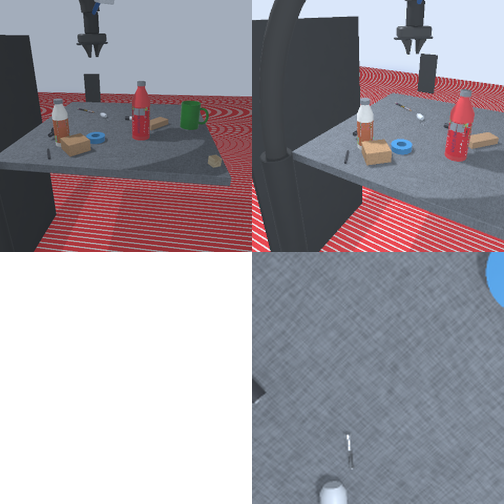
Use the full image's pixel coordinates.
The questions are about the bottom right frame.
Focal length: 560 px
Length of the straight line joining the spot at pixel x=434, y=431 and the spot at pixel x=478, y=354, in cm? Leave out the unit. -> 7.7
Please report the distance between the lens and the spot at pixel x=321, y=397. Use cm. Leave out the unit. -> 49.0
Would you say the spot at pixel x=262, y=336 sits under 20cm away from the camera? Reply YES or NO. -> NO
